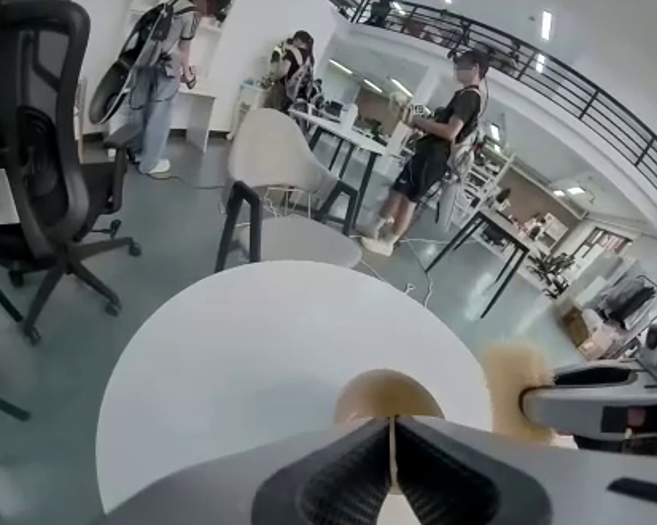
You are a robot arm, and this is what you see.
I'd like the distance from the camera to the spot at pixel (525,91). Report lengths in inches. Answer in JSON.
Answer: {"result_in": 104.6}
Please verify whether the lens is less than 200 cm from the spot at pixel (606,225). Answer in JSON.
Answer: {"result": false}
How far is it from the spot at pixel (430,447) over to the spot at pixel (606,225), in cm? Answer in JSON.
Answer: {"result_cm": 619.2}
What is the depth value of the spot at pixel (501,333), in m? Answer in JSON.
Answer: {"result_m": 1.712}
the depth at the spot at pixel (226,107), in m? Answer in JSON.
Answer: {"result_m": 2.846}
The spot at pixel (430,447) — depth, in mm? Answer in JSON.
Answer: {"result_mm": 65}
